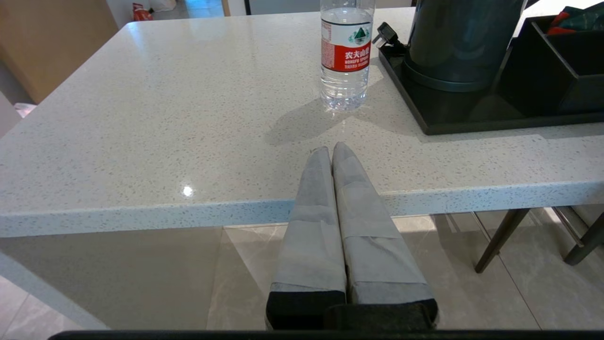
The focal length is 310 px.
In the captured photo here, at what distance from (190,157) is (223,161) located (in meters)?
0.044

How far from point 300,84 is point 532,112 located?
13.01 inches

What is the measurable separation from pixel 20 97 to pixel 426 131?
240.3cm

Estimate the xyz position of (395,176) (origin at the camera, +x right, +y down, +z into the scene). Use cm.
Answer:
(10.2, 0.1, 33.9)

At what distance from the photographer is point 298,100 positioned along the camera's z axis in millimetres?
462

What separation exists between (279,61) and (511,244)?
1242 mm

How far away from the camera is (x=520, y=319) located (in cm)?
105.9

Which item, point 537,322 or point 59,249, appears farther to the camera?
point 537,322

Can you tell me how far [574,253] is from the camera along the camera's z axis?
1.166m

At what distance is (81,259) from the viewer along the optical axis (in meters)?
0.470

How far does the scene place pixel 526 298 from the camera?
1.109 m

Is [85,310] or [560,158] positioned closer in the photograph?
[560,158]

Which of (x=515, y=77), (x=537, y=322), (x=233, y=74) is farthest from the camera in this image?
(x=537, y=322)

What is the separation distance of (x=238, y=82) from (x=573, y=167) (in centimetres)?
46.5

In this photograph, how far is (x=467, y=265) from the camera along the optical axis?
120.6 centimetres

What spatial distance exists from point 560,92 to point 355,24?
0.868 feet

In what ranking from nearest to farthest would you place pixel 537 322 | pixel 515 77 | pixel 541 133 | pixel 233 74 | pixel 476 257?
1. pixel 541 133
2. pixel 515 77
3. pixel 233 74
4. pixel 537 322
5. pixel 476 257

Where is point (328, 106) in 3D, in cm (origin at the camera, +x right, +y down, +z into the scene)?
(3.7, -9.9, 44.7)

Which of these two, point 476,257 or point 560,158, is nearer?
point 560,158

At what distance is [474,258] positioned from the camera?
1.228 meters

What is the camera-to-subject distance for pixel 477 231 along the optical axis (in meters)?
1.314

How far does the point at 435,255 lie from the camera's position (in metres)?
1.240

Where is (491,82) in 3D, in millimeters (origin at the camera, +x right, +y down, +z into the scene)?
(287, -142, 464)
